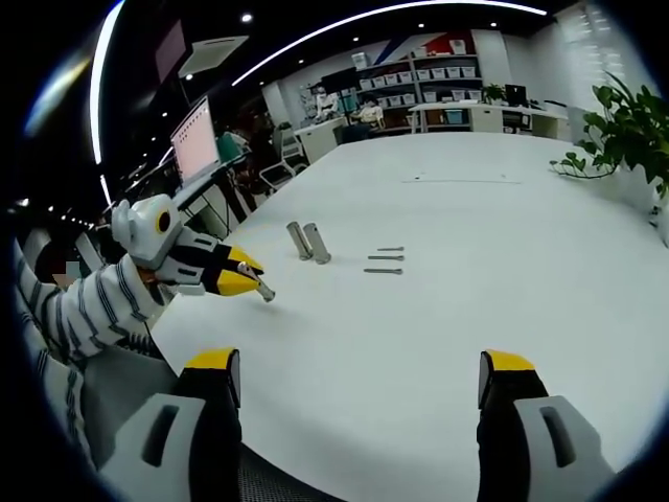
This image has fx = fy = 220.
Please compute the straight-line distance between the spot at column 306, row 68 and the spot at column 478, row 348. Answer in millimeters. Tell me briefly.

Straight-line distance, the spot at column 306, row 68 to the spot at column 478, row 348: 6578 mm.

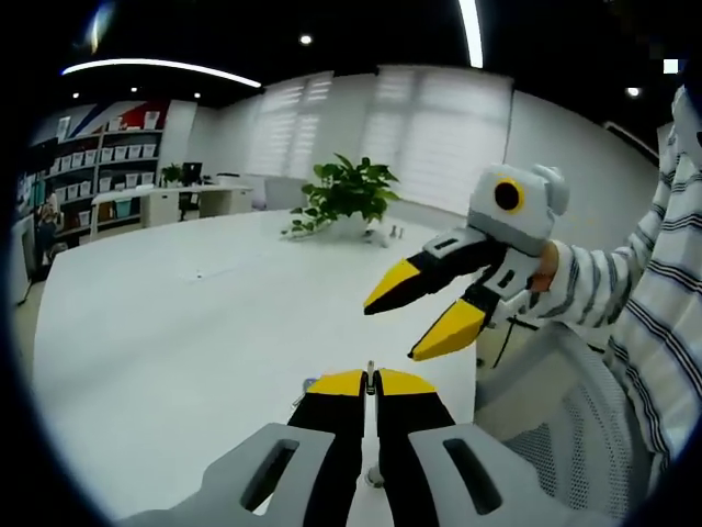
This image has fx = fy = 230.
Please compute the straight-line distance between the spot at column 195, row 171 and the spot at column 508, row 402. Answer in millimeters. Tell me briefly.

Straight-line distance, the spot at column 195, row 171 to the spot at column 508, row 402: 4114 mm.

